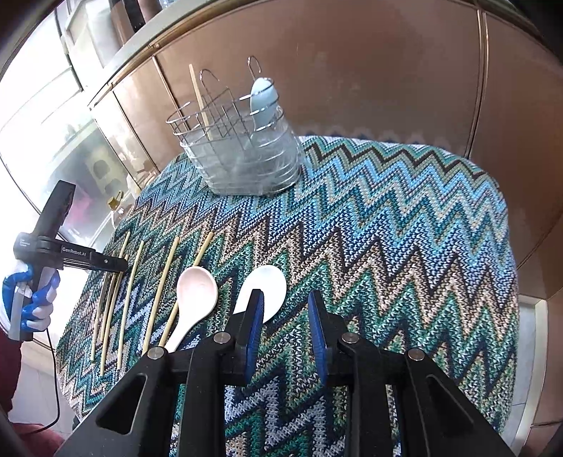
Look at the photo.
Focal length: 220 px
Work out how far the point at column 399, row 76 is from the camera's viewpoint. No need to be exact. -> around 21 cm
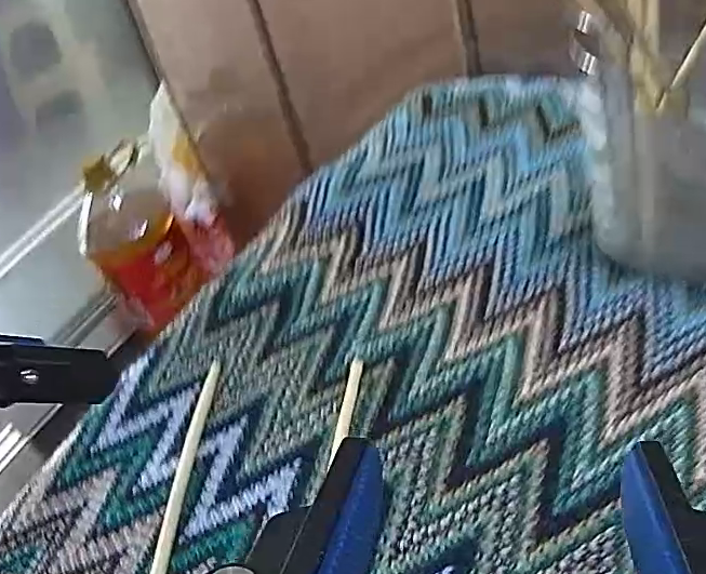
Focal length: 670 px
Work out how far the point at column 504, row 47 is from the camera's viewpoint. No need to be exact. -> around 47 cm
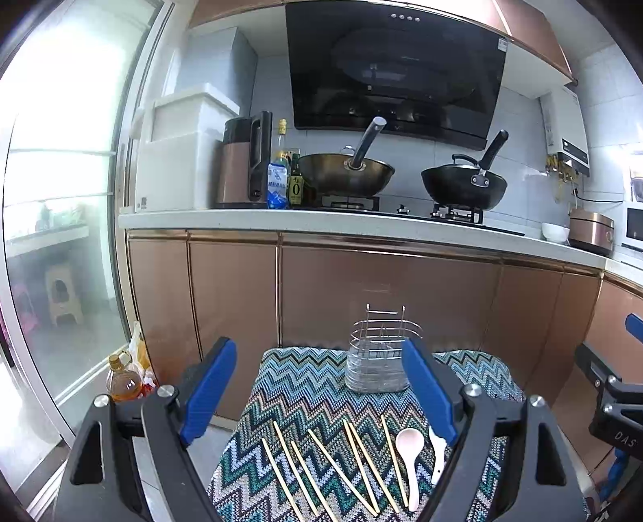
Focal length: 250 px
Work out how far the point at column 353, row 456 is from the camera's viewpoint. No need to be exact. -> around 29 cm
